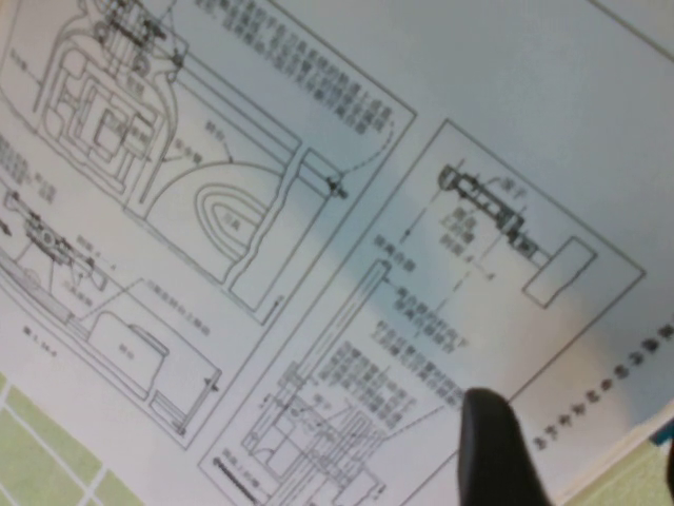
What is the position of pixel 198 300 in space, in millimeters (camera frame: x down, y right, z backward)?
(9, -35, -166)

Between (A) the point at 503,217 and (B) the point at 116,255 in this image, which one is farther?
(B) the point at 116,255

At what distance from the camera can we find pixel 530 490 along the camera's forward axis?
3.23 inches

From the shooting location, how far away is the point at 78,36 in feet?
0.515

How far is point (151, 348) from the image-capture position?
17.8 cm

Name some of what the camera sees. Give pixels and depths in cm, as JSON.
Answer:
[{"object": "page", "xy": [316, 211], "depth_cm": 14.4}, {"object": "tablecloth", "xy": [31, 453], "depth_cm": 24.2}]

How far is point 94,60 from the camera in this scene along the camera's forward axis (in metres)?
0.157

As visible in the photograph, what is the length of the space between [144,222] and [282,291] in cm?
4.2

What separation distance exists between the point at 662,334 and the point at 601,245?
2.0cm

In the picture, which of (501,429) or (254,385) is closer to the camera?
(501,429)

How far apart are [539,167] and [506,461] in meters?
0.058

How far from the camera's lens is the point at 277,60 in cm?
13.7

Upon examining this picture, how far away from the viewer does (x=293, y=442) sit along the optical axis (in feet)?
0.546

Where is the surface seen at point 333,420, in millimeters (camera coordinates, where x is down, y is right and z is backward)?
(38, 0, -159)

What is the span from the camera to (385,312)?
0.472 ft

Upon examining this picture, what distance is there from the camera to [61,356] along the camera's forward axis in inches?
7.61

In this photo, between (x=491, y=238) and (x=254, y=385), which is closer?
(x=491, y=238)

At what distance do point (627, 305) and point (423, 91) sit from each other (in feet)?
0.186
